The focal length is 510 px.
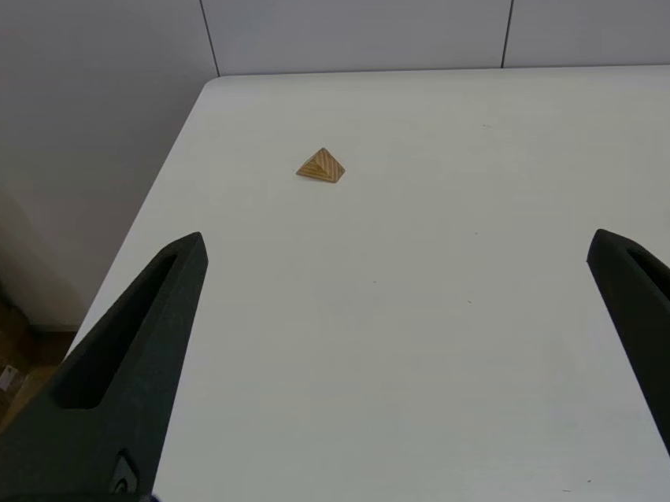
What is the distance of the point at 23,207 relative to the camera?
0.98 meters

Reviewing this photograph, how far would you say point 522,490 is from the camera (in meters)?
0.30

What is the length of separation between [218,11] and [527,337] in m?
0.57

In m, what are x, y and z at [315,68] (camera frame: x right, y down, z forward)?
(-0.026, -0.255, 0.722)

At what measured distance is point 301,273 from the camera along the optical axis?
1.450 ft

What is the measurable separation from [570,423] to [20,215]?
1.02m

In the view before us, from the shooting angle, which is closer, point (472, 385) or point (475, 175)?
point (472, 385)

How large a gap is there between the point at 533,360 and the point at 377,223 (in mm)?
192

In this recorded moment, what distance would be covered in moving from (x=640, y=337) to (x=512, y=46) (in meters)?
0.68

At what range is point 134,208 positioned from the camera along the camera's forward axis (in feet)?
3.10

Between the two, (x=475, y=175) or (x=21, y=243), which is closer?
(x=475, y=175)

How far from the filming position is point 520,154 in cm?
55.0

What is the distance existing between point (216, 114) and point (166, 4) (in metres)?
0.17

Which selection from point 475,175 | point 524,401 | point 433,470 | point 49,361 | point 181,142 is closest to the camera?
point 433,470

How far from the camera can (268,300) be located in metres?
0.42

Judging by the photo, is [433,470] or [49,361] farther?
[49,361]

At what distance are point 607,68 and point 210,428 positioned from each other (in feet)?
2.26

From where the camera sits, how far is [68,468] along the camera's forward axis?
63 mm

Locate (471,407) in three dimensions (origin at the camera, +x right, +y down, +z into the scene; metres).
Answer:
(0.094, 0.108, 0.339)

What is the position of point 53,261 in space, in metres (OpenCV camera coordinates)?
(-0.574, 0.023, 1.075)

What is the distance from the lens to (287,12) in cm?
67.5

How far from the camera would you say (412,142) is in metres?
0.58

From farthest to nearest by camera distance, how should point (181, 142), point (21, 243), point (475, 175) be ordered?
point (21, 243) → point (181, 142) → point (475, 175)
